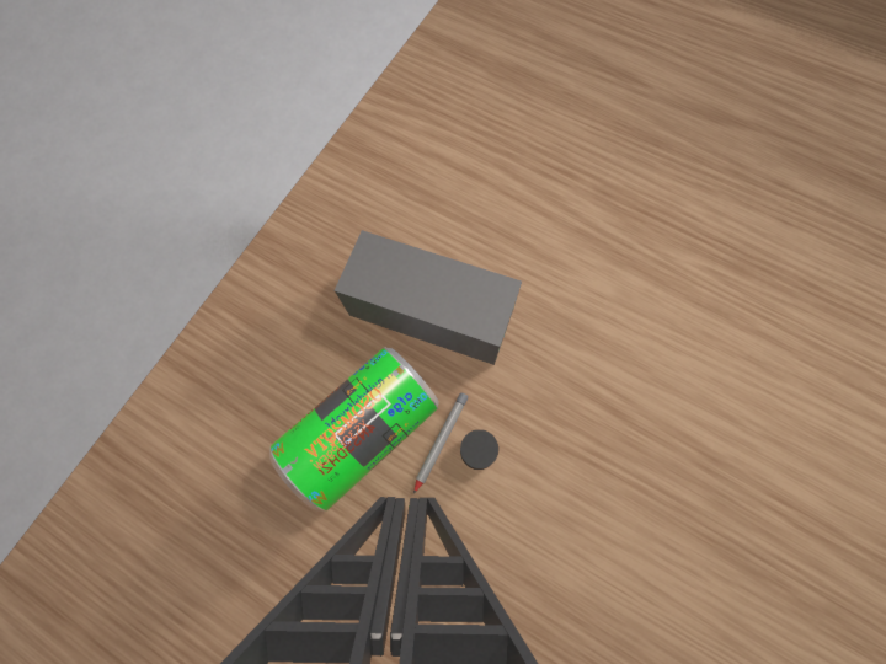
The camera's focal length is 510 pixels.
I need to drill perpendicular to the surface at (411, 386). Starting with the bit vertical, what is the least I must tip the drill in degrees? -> around 22 degrees
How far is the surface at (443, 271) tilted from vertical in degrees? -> around 90 degrees
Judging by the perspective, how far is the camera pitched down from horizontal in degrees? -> around 72 degrees
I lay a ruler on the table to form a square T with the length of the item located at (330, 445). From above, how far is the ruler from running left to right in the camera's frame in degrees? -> around 52 degrees
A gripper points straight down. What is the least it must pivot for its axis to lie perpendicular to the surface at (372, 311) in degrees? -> around 90 degrees
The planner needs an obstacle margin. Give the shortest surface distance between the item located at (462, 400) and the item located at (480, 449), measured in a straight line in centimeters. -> around 1.2 centimeters
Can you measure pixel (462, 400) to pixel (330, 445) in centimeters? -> around 11.9 centimeters
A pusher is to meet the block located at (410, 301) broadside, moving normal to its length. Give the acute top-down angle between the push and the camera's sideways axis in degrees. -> around 65 degrees
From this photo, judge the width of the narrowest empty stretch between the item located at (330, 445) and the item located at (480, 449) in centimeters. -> around 3.0 centimeters
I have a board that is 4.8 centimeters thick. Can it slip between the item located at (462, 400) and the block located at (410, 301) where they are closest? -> no
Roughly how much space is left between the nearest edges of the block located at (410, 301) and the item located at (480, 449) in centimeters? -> around 6.0 centimeters
